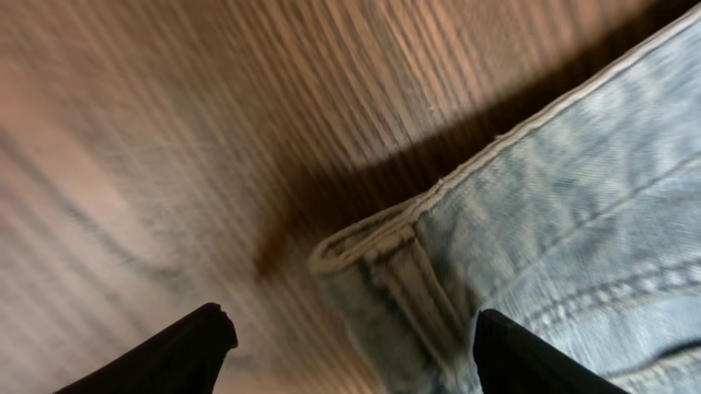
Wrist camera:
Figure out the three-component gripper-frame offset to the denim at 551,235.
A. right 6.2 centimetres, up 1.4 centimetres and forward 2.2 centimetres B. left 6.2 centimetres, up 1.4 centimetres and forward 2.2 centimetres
A. right 6.2 centimetres, up 1.4 centimetres and forward 2.2 centimetres
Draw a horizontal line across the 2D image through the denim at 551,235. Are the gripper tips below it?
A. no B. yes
B. yes
